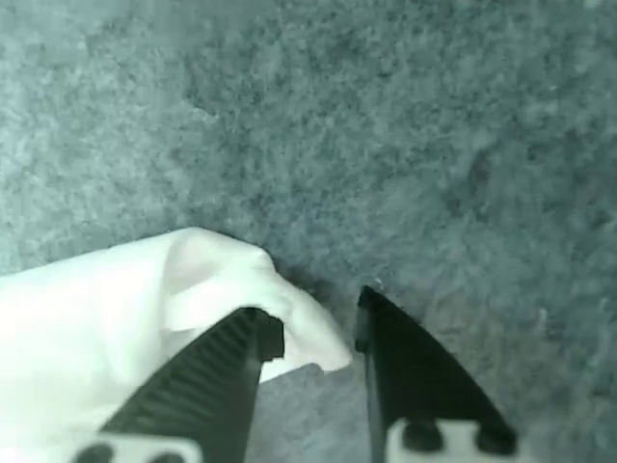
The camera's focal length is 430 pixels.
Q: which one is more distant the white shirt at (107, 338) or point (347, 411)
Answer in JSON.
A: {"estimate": "point (347, 411)"}
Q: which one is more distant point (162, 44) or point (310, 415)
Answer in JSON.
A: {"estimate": "point (310, 415)"}
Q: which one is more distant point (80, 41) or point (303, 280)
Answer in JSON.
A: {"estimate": "point (303, 280)"}
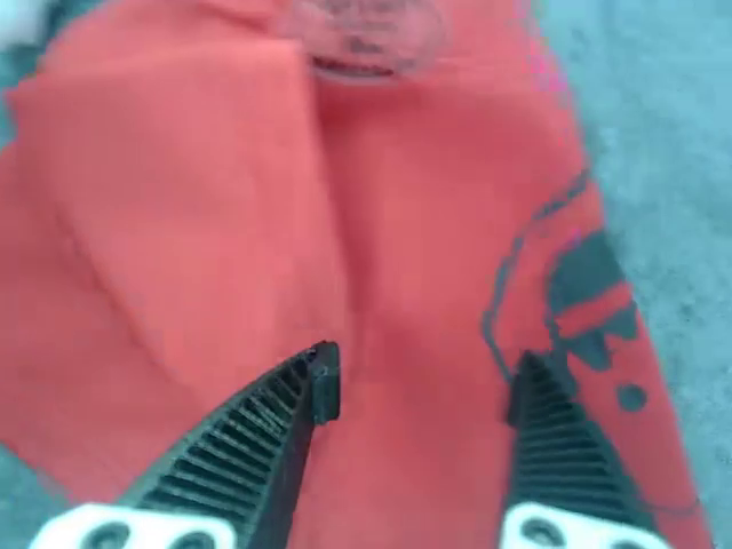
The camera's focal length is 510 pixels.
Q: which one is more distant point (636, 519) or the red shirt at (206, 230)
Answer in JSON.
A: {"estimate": "red shirt at (206, 230)"}
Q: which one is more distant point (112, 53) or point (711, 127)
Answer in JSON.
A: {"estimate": "point (711, 127)"}
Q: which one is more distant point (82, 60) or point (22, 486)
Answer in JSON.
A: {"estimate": "point (22, 486)"}
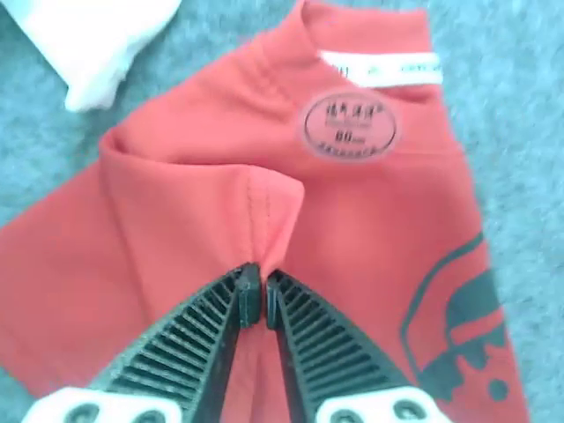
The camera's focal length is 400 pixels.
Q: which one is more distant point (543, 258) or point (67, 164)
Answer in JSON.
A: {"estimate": "point (543, 258)"}
